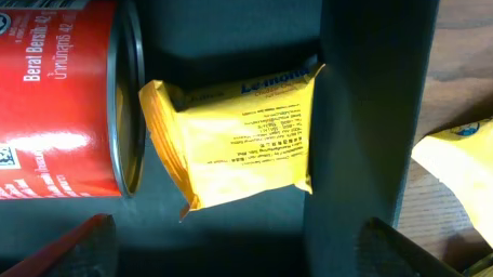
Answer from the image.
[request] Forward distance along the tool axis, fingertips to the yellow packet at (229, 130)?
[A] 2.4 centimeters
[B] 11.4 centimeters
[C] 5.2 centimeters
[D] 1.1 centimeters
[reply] C
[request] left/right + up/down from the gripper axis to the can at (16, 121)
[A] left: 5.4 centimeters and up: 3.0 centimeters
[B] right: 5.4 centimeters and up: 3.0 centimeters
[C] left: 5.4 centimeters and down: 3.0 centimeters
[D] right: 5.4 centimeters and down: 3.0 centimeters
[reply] A
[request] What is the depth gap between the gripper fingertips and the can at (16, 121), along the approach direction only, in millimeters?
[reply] 8 millimeters
